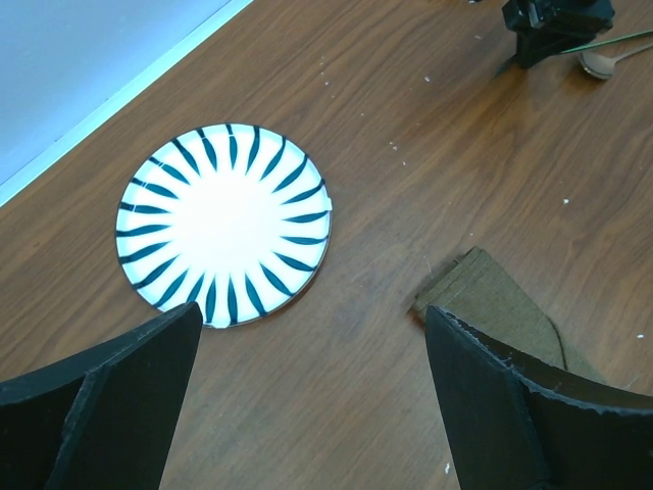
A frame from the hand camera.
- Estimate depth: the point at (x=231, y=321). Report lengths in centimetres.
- 34.7 centimetres.
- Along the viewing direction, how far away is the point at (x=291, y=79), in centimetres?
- 43.5 centimetres.
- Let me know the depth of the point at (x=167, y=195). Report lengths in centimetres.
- 38.6 centimetres.
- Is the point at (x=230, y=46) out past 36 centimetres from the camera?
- Yes.
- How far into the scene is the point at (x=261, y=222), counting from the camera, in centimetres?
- 38.0 centimetres.
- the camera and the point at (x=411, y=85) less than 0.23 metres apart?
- No.
